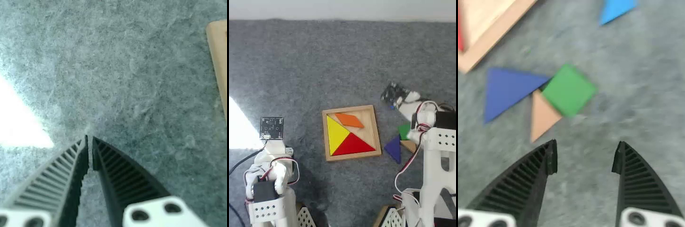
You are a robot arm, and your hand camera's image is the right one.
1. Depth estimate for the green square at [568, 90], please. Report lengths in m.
about 0.189 m
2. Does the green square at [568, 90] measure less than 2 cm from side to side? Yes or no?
no
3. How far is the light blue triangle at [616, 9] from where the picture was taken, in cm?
about 18.1 cm
